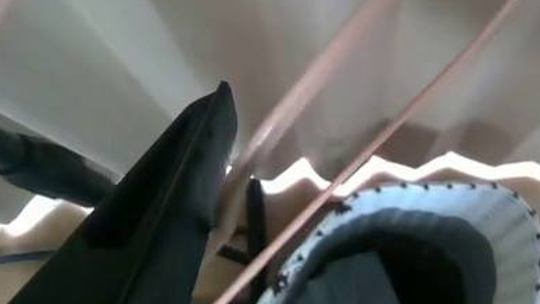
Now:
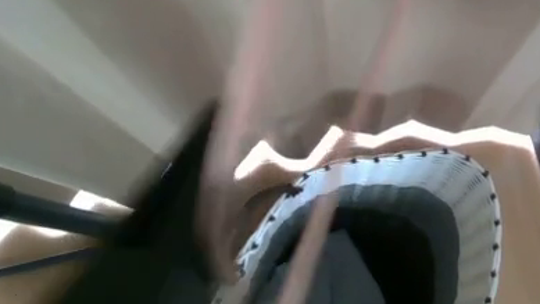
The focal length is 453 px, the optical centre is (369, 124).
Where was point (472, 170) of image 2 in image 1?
[519, 207]
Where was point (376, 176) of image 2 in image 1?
[420, 203]
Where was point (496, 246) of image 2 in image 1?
[538, 287]
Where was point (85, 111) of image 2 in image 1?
[149, 109]
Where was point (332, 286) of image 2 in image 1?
out of view
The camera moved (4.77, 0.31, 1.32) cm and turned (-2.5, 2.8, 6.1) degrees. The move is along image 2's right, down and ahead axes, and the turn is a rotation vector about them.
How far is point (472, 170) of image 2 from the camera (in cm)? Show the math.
Same point in image 1: (519, 207)
Lens distortion: small
Corrected for the turn = (519, 207) rotated by (2.5, -2.8, -6.1) degrees = (501, 171)
Parallax in x = 501 − 472 = 29 px
Pixels from centre = 501 − 369 = 132 px
Depth = (focal length × move right − pixels from centre × move ahead) / parallax = (453 × 4.77 − 132 × 1.32) / 29 = (2160.81 − 174.24) / 29 = 1986.57 / 29 = 68.5 cm
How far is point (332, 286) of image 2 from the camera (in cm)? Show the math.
Same point in image 1: out of view, so can't triangulate
Depth ≈ 95.1 cm
